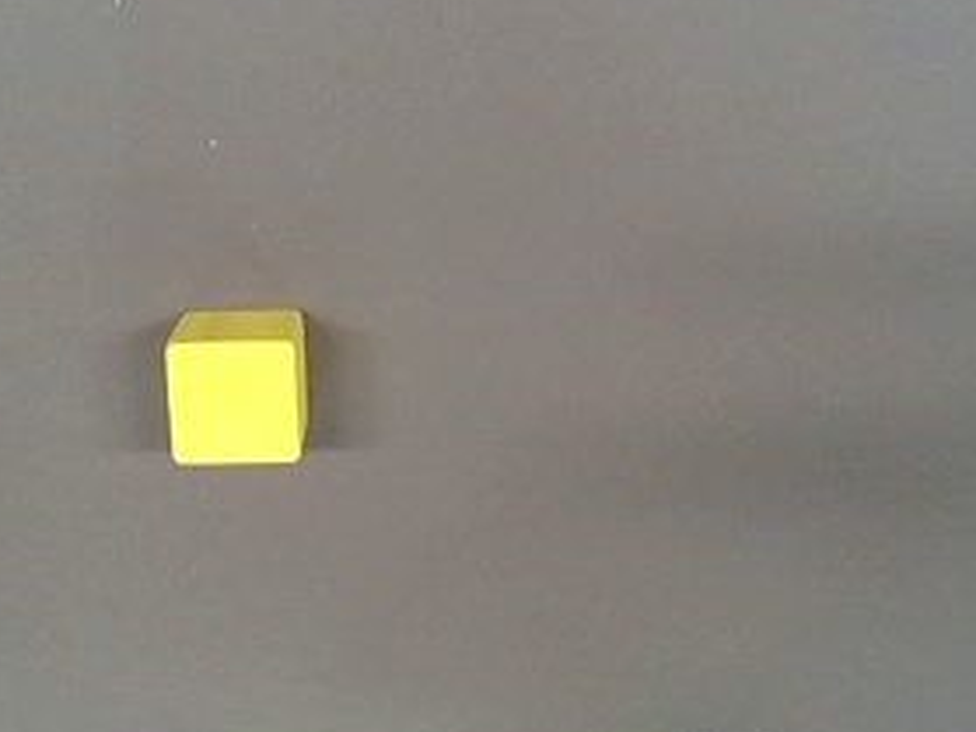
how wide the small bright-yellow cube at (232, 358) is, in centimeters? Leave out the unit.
5.1

